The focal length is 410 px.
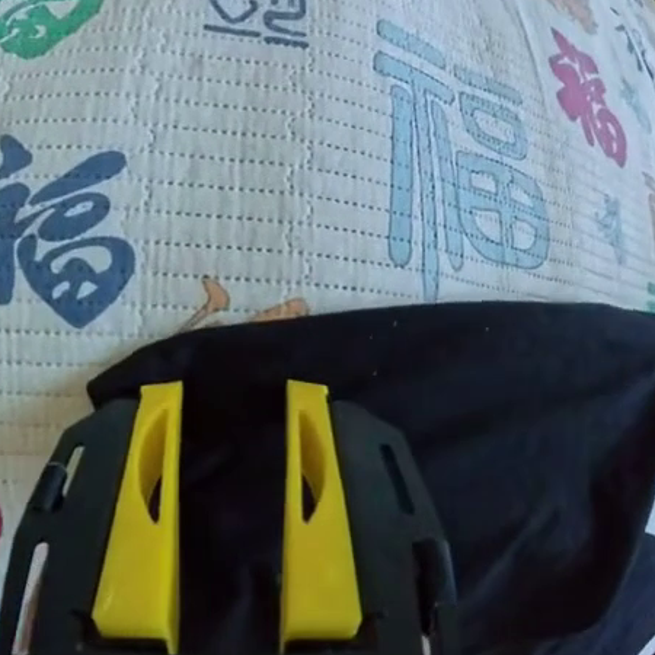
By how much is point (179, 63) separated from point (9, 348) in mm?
146

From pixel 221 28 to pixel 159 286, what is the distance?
0.13 m

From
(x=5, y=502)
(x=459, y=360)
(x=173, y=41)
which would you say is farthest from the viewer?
(x=459, y=360)

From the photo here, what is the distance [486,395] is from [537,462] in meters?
0.07

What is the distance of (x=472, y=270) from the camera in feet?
0.72

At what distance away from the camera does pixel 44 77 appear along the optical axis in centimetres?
13.5

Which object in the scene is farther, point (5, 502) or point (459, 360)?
point (459, 360)

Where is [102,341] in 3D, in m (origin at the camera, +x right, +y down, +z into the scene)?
(-0.088, 0.004, 0.145)

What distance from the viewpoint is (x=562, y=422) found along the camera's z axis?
0.813 ft

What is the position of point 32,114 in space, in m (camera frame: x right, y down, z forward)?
(-0.119, -0.098, 0.133)

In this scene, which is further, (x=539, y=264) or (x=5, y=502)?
(x=539, y=264)

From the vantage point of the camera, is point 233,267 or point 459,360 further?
point 459,360

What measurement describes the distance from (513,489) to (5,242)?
0.959 feet

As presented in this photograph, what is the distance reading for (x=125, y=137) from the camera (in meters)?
0.15

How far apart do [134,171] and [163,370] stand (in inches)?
3.30

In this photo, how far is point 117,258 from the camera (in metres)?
0.15

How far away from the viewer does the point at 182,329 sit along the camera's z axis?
0.16 m

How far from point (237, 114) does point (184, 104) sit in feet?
0.08

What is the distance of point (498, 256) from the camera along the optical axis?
0.23 m

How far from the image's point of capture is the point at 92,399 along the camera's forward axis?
0.14 metres

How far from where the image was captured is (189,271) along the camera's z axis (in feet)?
0.52

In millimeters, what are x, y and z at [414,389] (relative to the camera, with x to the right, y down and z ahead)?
(43, 29, 200)

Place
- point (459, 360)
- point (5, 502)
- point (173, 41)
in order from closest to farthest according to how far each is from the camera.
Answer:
point (5, 502)
point (173, 41)
point (459, 360)
